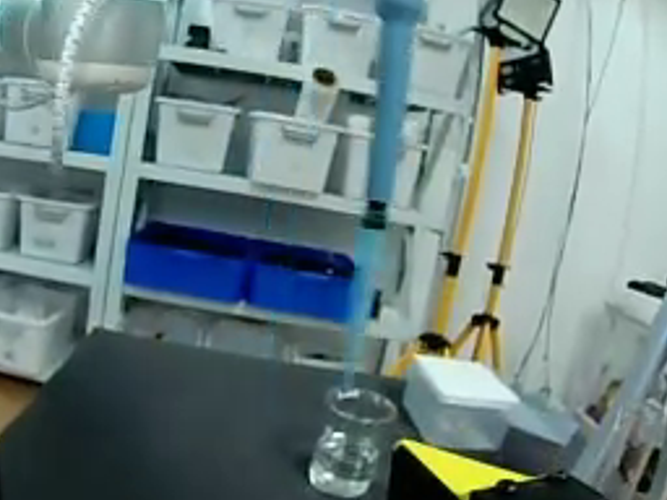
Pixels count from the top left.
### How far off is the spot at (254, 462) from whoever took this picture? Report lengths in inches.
19.0in

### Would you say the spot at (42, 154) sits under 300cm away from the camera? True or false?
true

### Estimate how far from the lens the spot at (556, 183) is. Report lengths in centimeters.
257.1cm

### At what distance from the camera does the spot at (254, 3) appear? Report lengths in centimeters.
181.8cm

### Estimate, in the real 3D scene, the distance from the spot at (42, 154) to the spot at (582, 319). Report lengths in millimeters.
2648mm

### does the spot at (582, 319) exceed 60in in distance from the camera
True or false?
true

